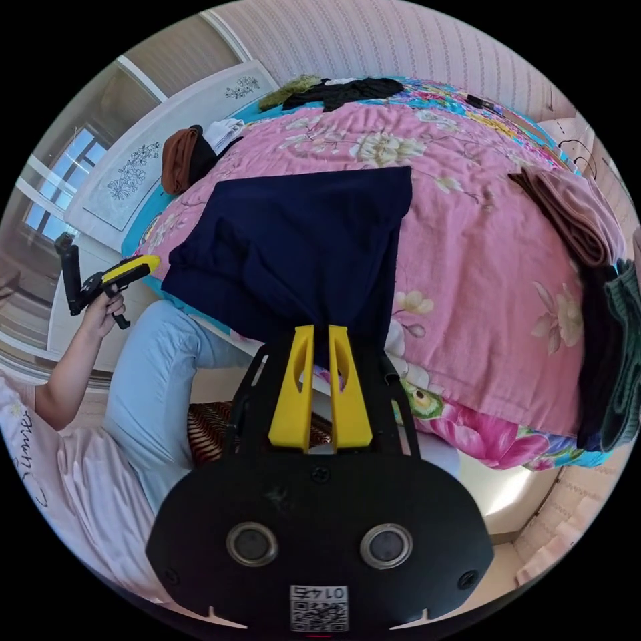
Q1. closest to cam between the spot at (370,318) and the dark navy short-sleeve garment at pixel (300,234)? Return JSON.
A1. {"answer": "spot at (370,318)"}

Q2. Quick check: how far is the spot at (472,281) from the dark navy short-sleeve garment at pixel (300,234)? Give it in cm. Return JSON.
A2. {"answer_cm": 21.0}

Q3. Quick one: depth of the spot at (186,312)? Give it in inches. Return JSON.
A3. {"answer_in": 14.7}

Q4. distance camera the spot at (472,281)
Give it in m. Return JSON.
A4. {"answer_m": 0.159}

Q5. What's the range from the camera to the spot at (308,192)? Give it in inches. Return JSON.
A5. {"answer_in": 9.3}

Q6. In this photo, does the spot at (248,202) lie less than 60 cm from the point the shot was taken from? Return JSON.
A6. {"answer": true}

